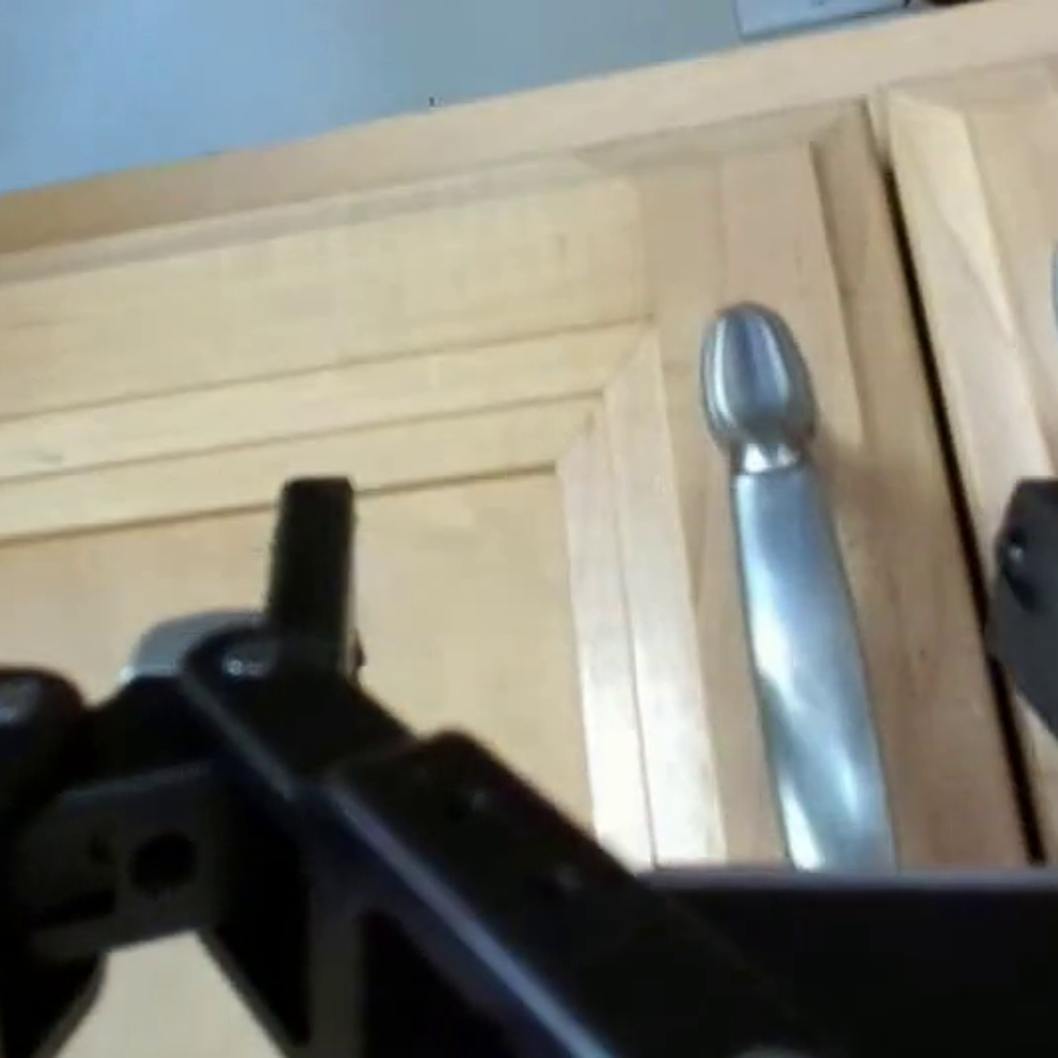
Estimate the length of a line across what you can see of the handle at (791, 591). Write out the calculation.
Physical span ≈ 1.4 cm
Opposite edges: (744, 600), (847, 581)
Span in the image = √((847 − 744)² + (600 − 581)²) = 105 px
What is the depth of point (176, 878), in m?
0.12
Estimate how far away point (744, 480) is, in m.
0.20
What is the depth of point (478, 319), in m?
0.25
